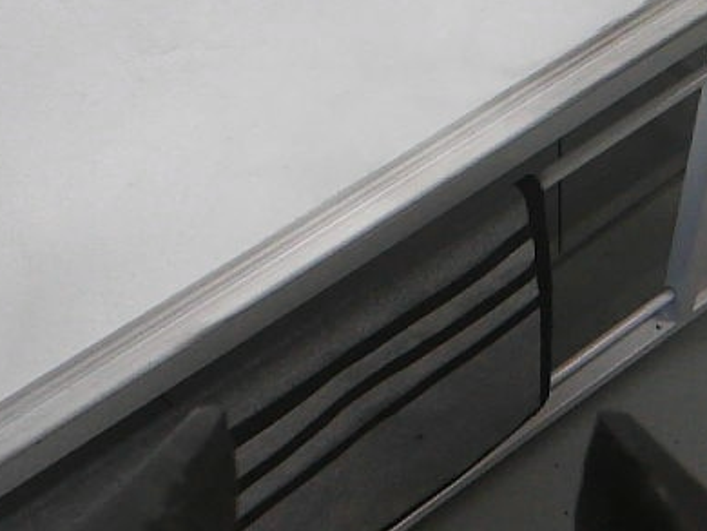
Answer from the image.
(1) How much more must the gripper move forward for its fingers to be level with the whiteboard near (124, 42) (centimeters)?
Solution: I'd say 20.4 centimeters.
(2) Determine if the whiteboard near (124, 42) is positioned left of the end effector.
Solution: Yes
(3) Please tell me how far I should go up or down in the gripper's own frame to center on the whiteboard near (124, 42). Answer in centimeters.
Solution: Move 2.2 centimeters up.
